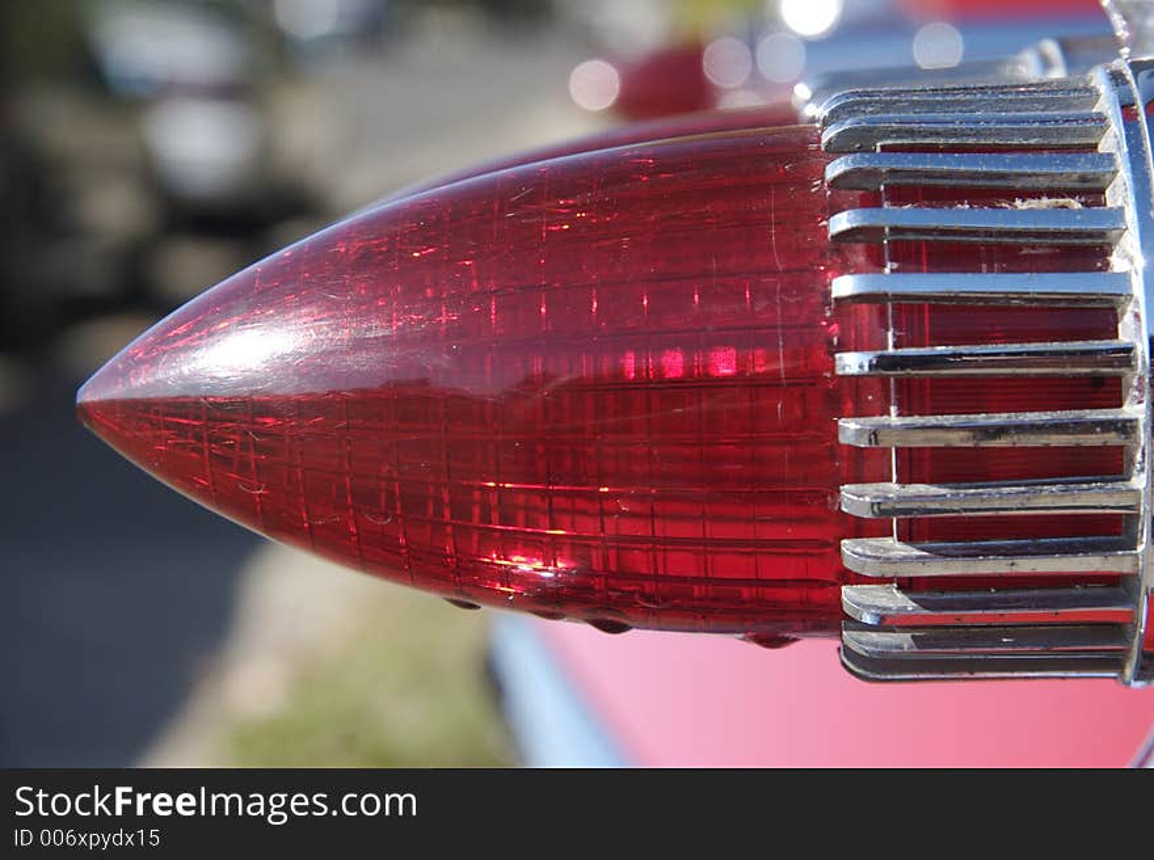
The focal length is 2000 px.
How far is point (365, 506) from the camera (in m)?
0.348
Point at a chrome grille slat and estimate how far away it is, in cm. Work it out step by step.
Pixel: (993, 430)
Opposite edges: (838, 433), (1137, 425)
Span in the image = sqrt((1137 - 838)^2 + (433 - 425)^2) = 299 px
Real span ≈ 4.7 cm
Depth = focal length * real span / span in the image = 2000 * 4.7 / 299 = 31.4 cm
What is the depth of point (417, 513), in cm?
34.7
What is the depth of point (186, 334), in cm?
35.7
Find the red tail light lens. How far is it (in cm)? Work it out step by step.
Pixel: (531, 391)
Opposite edges: (79, 404), (866, 384)
Span in the image = sqrt((866 - 79)^2 + (404 - 384)^2) = 787 px
Real span ≈ 13.4 cm
Depth = focal length * real span / span in the image = 2000 * 13.4 / 787 = 34.1 cm
